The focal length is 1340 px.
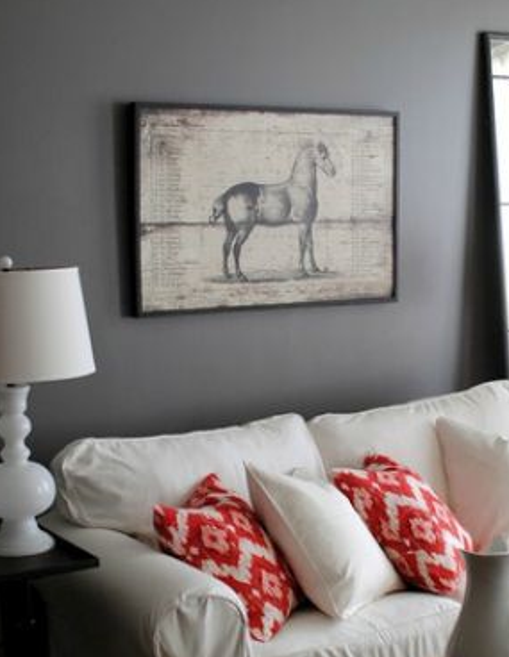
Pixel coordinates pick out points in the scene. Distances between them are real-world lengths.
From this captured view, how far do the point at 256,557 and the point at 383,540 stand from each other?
1.40 ft

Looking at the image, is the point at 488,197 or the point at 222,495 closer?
the point at 222,495

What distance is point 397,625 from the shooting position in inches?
134

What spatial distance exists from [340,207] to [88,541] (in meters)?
1.48

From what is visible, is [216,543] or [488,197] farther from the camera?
[488,197]

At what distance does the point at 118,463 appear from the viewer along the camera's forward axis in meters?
3.69

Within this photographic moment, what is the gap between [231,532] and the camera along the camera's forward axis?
137 inches

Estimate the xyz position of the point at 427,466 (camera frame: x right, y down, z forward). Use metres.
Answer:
(0.54, 0.43, 4.15)

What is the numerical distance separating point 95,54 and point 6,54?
27 centimetres

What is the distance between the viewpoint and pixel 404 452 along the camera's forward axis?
4120mm

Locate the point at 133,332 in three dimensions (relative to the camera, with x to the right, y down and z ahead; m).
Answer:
(-0.36, 0.02, 4.10)

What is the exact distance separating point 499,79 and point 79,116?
1.59 meters

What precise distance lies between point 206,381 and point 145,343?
0.79 ft

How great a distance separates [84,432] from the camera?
3996 millimetres

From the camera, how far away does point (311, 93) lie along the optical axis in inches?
173

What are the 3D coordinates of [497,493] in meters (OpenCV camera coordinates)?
(0.75, 0.51, 4.08)

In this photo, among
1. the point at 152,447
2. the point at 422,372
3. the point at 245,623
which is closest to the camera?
the point at 245,623

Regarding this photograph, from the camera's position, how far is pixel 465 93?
4.71m

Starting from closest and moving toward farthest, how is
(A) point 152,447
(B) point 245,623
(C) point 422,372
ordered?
(B) point 245,623
(A) point 152,447
(C) point 422,372

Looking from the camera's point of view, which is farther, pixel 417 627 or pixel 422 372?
pixel 422 372

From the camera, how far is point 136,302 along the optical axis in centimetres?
407

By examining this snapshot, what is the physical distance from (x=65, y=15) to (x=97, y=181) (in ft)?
1.53

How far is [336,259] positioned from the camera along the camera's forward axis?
14.5 feet
